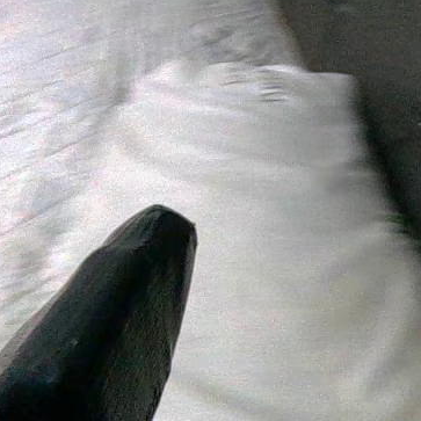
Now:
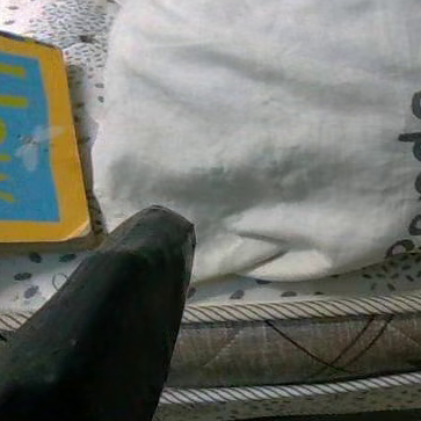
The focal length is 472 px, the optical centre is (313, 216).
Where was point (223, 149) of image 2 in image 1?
out of view
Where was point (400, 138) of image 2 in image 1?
out of view
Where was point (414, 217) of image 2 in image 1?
out of view
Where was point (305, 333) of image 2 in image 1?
out of view
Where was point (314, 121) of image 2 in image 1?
out of view
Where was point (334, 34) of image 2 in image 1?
out of view
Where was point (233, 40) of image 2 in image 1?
out of view
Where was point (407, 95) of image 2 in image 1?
out of view
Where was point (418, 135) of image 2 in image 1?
out of view
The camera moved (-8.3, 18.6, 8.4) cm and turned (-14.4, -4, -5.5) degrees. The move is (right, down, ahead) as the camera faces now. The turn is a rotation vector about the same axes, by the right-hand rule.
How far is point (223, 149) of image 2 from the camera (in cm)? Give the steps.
Match in image 1: out of view, so can't triangulate
Depth ≈ 22.2 cm
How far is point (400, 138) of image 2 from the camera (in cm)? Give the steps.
Match in image 1: out of view, so can't triangulate
Depth ≈ 21.1 cm
